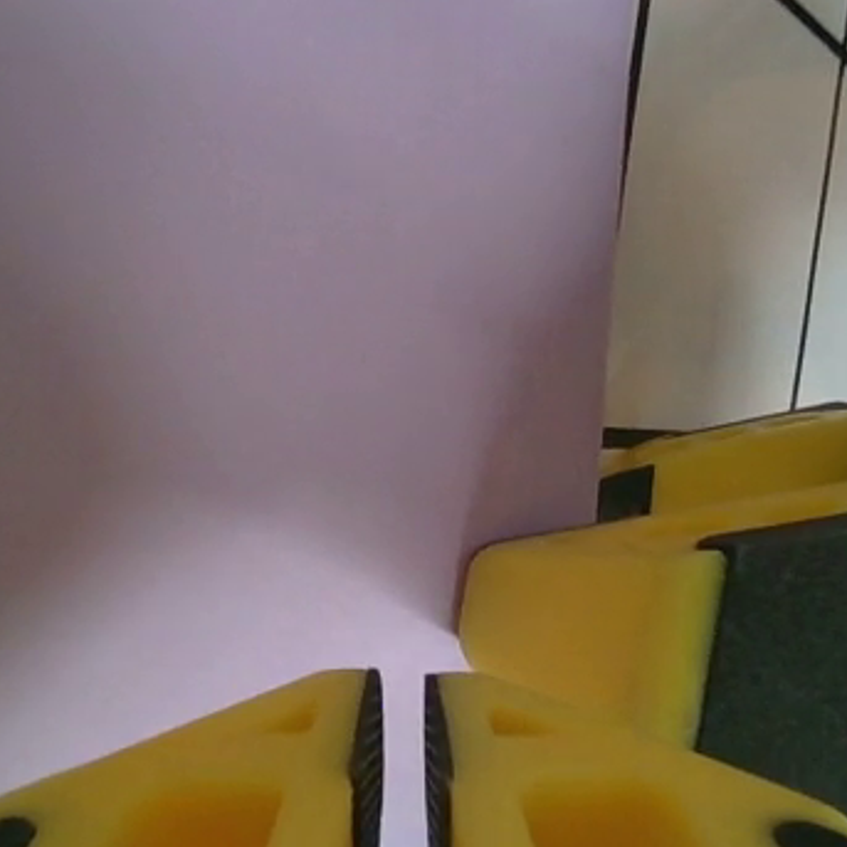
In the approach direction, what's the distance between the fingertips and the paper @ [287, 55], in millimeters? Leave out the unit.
51
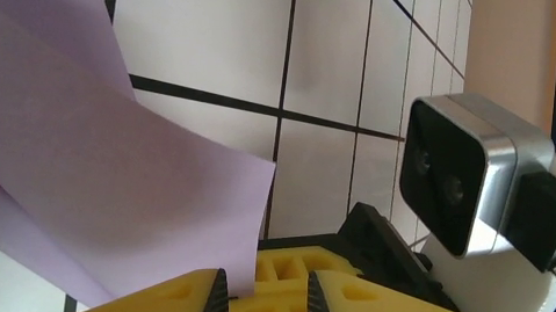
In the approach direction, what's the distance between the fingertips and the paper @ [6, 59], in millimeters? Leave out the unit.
22
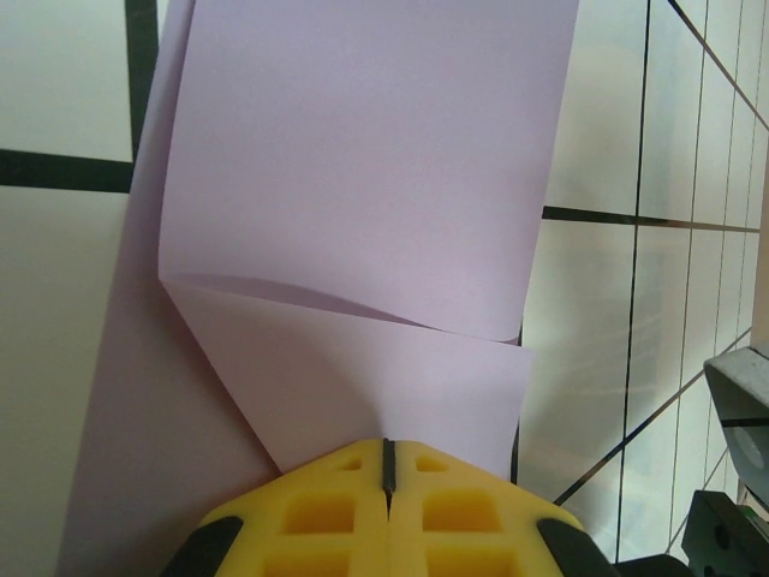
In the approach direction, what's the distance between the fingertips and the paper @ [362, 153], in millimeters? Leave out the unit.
23
